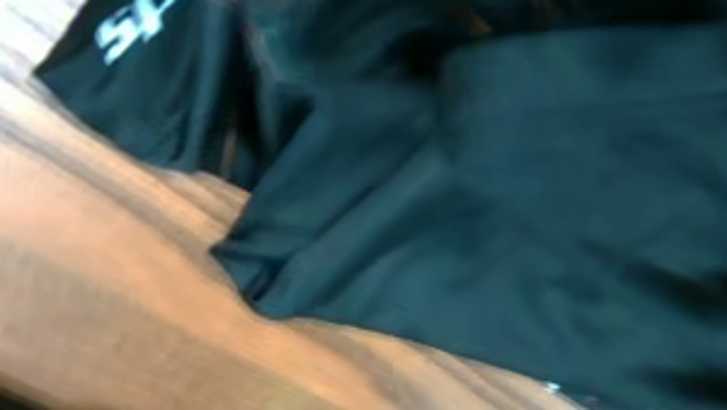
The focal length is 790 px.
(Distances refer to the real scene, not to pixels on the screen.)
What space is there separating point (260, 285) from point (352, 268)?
3.3cm

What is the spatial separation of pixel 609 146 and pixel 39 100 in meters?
0.15

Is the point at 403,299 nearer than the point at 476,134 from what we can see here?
No

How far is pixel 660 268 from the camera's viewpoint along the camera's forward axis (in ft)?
0.71

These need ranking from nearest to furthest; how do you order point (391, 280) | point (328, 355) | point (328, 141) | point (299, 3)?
point (299, 3) → point (328, 141) → point (391, 280) → point (328, 355)

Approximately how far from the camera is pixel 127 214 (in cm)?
23.5

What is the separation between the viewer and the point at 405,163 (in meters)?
0.20

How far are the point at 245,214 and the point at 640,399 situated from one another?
140 mm

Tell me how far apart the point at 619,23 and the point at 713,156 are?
0.135 feet

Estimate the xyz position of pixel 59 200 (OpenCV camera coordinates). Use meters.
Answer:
(-0.089, -0.001, 0.235)

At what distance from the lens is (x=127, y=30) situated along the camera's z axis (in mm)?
191

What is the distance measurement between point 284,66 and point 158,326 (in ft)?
0.39

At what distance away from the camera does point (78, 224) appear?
0.24m

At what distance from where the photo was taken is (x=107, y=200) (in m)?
0.23

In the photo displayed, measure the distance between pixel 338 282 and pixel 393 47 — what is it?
0.254 feet

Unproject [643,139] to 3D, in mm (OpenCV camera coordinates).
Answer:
(68, -16, 188)

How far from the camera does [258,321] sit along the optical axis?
10.20 inches

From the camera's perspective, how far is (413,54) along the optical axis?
189 mm

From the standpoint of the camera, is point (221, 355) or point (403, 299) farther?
point (221, 355)

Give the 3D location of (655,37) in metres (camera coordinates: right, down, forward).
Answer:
(0.065, -0.037, 0.173)

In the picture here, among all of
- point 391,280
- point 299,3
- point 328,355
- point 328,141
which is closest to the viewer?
point 299,3

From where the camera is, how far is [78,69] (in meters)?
0.20

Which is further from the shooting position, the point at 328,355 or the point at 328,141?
the point at 328,355
